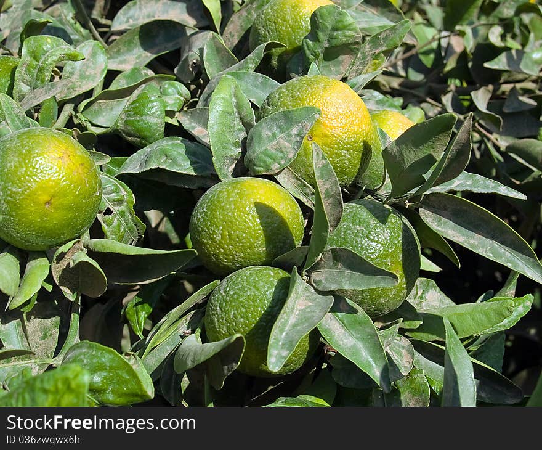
> Say the depth of the green leaf at (324,204).
(A) 46.5 centimeters
(B) 30.2 centimeters
(A)
> So how long's the green leaf at (324,204)?
(A) 6.2 centimeters
(B) 11.5 centimeters
(C) 3.3 centimeters
(A)
> Width across the green orange at (331,126), please.
(A) 6.6 centimeters
(B) 14.2 centimeters
(A)
> Looking at the citrus fruit at (379,251), how wide is it?
(A) 3.7 centimeters
(B) 6.3 centimeters
(B)
